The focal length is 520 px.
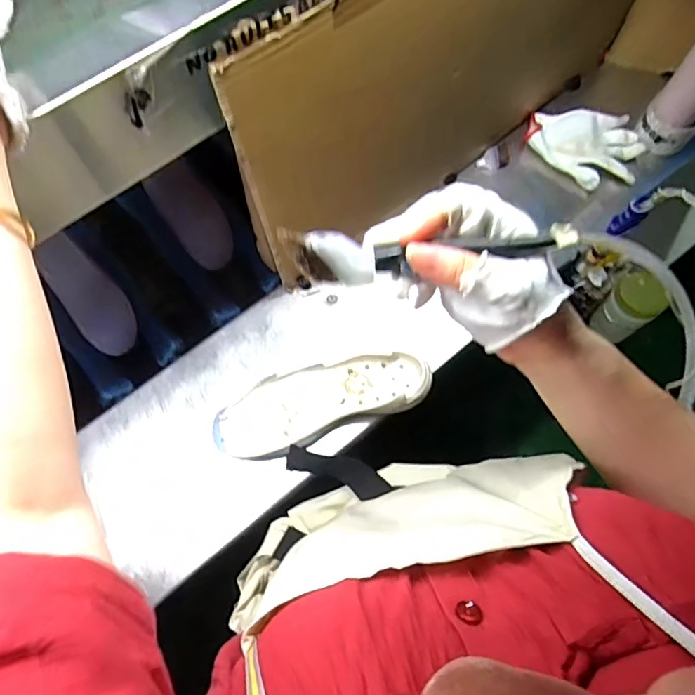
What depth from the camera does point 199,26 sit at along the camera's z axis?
354 mm

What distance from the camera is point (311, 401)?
67.8 cm

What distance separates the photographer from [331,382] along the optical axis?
2.244ft

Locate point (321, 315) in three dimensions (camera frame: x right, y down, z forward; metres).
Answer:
(-0.037, -0.045, 0.742)

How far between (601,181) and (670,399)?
0.589 metres

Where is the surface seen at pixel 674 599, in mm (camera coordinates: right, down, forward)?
(138, 106, 220)

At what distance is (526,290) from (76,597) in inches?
9.86

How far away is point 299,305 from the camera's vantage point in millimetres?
753

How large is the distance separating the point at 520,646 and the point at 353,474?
299mm

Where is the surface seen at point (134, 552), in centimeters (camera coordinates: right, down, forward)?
(-26.6, 25.5, 65.1)

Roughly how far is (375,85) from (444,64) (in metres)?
0.090

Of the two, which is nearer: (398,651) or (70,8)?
(398,651)

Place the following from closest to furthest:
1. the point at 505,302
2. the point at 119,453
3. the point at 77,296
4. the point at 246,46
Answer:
the point at 505,302 → the point at 246,46 → the point at 119,453 → the point at 77,296

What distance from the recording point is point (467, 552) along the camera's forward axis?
10.90 inches

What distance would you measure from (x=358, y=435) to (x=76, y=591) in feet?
1.711

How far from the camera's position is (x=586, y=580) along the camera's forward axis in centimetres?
24.7

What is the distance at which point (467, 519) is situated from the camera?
314 mm

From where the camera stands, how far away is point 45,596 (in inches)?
7.91

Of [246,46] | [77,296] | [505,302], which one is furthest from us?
[77,296]

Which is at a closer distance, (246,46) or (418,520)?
(418,520)

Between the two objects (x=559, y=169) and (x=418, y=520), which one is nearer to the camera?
(x=418, y=520)

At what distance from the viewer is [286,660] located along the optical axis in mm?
250

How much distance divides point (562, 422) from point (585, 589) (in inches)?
5.32
